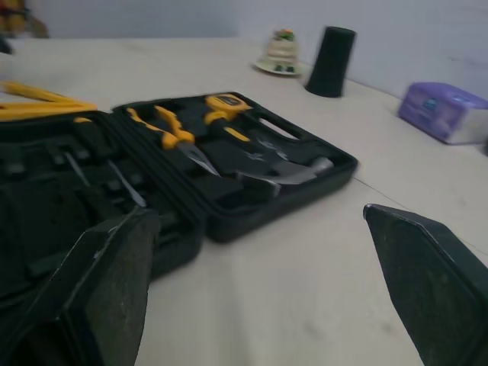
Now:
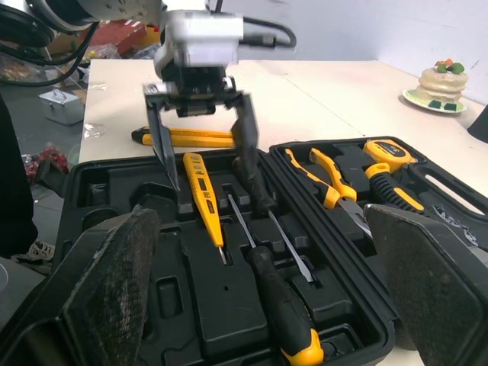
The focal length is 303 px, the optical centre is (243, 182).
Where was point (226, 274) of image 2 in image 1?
[55, 211]
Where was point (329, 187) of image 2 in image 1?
[168, 134]
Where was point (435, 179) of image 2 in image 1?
[264, 120]
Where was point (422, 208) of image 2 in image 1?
[248, 140]
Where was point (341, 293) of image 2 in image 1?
[168, 207]
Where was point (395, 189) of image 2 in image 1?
[226, 128]
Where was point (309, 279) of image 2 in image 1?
[143, 205]
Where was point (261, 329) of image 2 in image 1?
hidden
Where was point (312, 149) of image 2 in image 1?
[154, 106]
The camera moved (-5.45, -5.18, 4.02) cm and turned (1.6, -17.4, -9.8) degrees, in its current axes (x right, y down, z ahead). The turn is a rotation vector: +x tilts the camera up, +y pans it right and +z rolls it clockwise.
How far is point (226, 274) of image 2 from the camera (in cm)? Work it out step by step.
Same point in image 1: (55, 211)
Lens distortion: small
Without the rotation = (55, 211) rotated by (-1.6, 17.4, 9.8) degrees = (162, 194)
Shift in y = 194 − 274 = -80 px
Pixels from centre = 194 − 182 = 12 px
Depth = (focal length × move down − pixels from centre × move ahead) ÷ shift = (303 × (-5.18) − 12 × 4.02) ÷ (-80) = (-1569.54 − 48.24) ÷ (-80) = -1617.78 ÷ (-80) = 20.2 cm
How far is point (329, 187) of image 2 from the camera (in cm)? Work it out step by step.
Same point in image 1: (168, 134)
Lens distortion: small
Without the rotation = (168, 134) rotated by (-1.6, 17.4, 9.8) degrees = (269, 140)
Shift in x = 269 − 329 = -60 px
Pixels from centre = 269 − 243 = 26 px
Depth = (focal length × move right − pixels from centre × move ahead) ÷ shift = (303 × (-5.45) − 26 × 4.02) ÷ (-60) = (-1651.35 − 104.52) ÷ (-60) = -1755.87 ÷ (-60) = 29.3 cm
